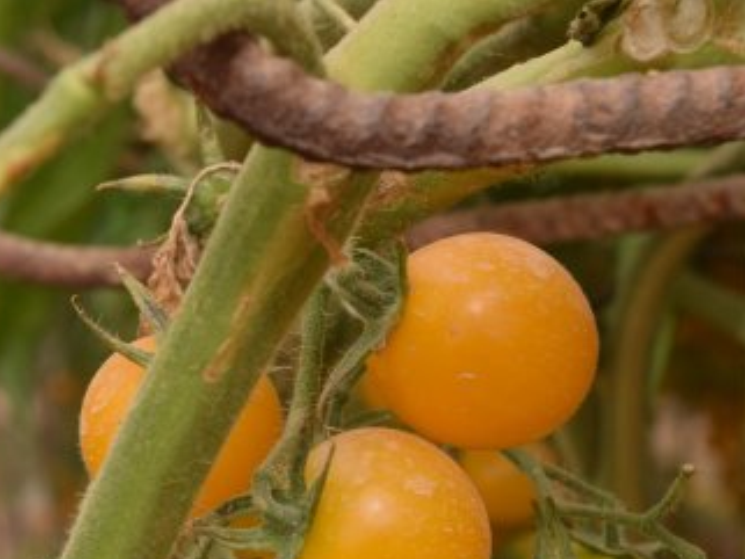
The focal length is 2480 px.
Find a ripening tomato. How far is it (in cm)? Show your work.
Location: (486, 344)
Endpoints: (391, 409), (576, 284)
Size in the image = sqrt((576 - 391)**2 + (409 - 284)**2) = 223 px
Physical size ~ 2.9 cm
Distance from the camera = focal length * physical size / size in the image = 2480 * 2.9 / 223 = 32.3 cm
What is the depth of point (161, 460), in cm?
28.5
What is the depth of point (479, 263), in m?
0.32
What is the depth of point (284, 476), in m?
0.31
